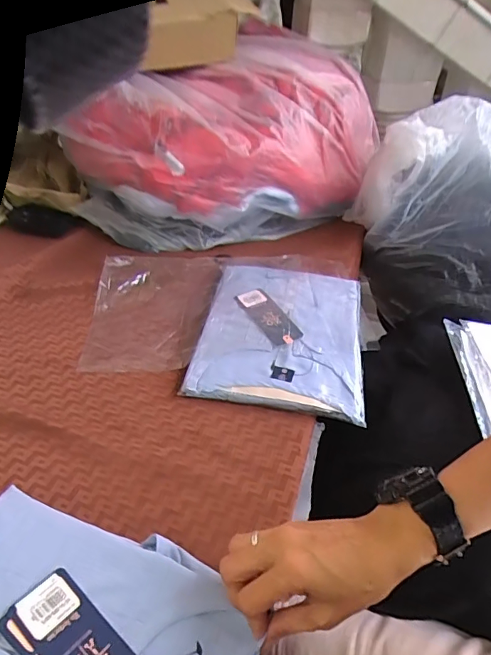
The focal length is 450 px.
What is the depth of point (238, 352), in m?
0.620
